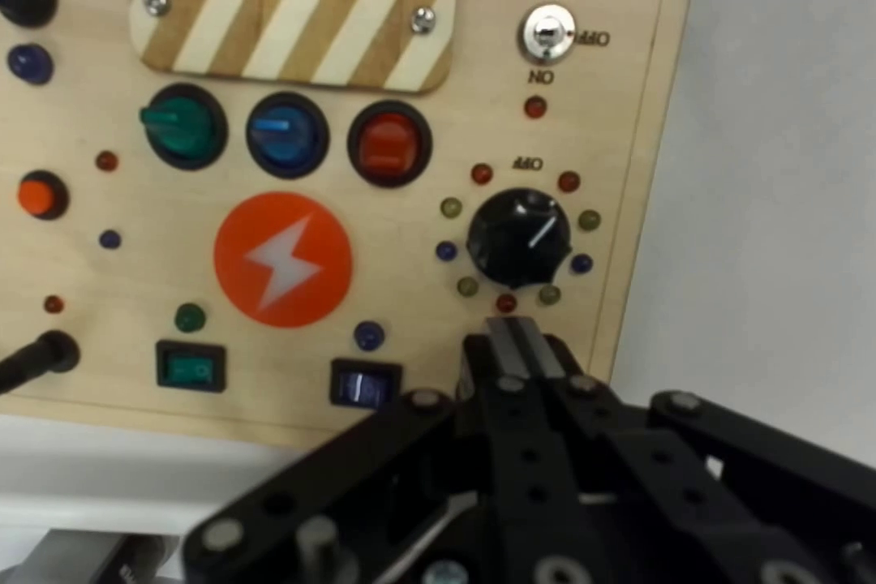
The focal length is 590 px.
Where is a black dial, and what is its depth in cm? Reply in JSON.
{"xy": [519, 237], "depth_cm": 15.3}
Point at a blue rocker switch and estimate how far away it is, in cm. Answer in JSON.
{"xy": [365, 387], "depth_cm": 17.7}
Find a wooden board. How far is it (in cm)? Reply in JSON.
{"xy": [405, 242], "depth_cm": 16.4}
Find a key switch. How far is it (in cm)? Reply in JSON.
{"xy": [547, 34], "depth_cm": 14.6}
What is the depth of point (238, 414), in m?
0.185
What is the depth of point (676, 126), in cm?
17.5
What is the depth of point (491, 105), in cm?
15.2
